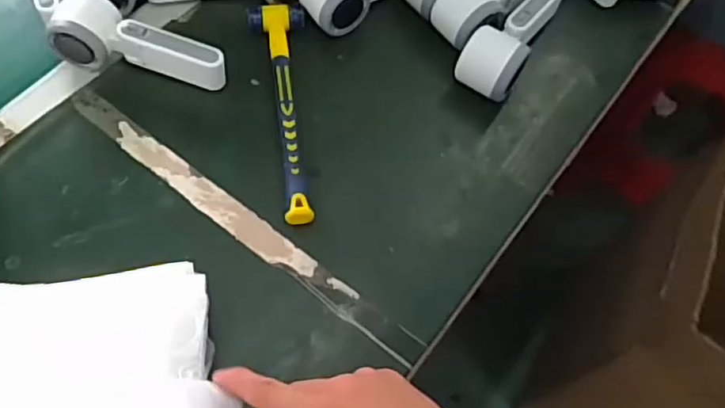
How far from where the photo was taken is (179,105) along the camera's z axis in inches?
23.05

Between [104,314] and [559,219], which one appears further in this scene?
[559,219]

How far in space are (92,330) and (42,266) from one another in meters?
0.108

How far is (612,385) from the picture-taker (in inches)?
36.61

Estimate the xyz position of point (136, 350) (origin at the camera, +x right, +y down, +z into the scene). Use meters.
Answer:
(-0.161, 0.104, 0.421)

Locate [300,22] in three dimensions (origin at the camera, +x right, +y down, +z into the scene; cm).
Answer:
(-6.4, -18.4, 61.8)

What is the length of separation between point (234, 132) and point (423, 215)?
209mm

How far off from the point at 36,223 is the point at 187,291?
165 mm

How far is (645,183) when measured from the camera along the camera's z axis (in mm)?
1188

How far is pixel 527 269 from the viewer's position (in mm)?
1430

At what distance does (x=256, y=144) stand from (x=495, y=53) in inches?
9.42

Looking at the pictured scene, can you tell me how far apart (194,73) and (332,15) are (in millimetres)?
148

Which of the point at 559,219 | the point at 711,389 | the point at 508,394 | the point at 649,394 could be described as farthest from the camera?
the point at 559,219

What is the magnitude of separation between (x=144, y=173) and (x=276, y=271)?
15.2cm

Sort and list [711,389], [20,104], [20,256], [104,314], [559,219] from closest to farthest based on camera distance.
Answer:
1. [104,314]
2. [20,256]
3. [20,104]
4. [711,389]
5. [559,219]

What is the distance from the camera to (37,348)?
40.8cm

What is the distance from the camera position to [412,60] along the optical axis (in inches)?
25.36

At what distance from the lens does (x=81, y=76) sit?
0.581 m

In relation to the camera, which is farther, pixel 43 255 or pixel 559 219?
pixel 559 219

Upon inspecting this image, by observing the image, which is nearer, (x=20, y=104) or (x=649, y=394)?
(x=20, y=104)

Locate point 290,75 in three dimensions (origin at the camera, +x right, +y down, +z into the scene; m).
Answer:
(-0.071, -0.124, 0.586)

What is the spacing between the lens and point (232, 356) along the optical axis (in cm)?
49.5

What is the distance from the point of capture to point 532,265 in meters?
1.422
